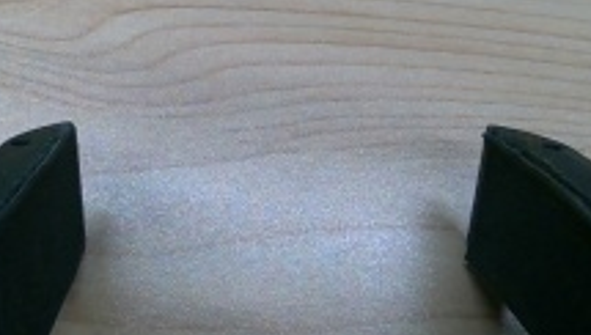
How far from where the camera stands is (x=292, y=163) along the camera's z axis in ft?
0.372

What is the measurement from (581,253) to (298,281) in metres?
0.045

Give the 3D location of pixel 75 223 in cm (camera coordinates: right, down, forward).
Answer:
(-3.6, 0.9, 9.4)

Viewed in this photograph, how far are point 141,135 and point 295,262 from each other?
38mm

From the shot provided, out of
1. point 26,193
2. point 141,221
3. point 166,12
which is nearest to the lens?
point 26,193

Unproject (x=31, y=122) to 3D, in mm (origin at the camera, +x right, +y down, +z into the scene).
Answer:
(-51, -9, 111)

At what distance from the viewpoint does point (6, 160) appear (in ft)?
0.245

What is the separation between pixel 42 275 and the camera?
74 mm

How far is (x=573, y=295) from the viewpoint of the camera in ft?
0.246

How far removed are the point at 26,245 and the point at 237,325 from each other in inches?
1.62

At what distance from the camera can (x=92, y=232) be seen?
0.103 m

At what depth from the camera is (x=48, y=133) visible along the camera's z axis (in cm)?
8.3

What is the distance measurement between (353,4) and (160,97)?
1.88 inches

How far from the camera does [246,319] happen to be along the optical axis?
0.100 m

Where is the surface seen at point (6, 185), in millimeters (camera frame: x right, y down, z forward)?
(-35, 2, 69)

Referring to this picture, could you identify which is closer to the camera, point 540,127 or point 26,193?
point 26,193

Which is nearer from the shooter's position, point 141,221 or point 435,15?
point 141,221

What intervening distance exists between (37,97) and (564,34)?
0.366ft

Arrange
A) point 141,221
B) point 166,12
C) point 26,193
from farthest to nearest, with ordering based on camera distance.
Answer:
point 166,12 → point 141,221 → point 26,193

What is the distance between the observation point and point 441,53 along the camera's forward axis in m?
0.128

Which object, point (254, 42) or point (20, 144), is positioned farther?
point (254, 42)

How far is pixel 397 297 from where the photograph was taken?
105 mm

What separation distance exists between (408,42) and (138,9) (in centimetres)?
5.8
